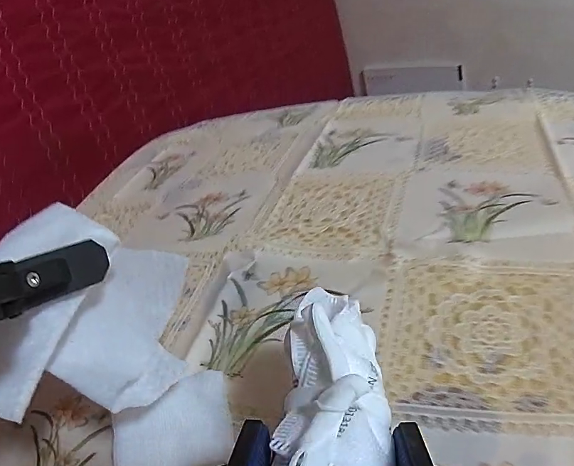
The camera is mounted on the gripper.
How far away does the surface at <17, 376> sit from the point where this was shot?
About 5.3 in from the camera.
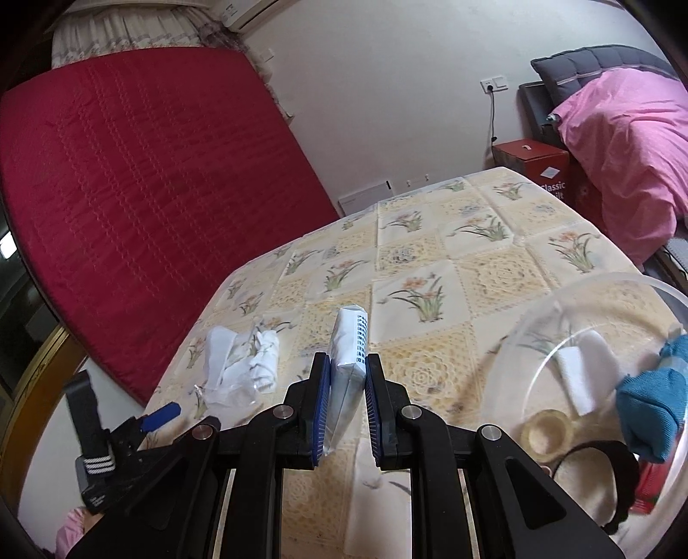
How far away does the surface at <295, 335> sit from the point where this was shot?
About 13.3 in from the camera.
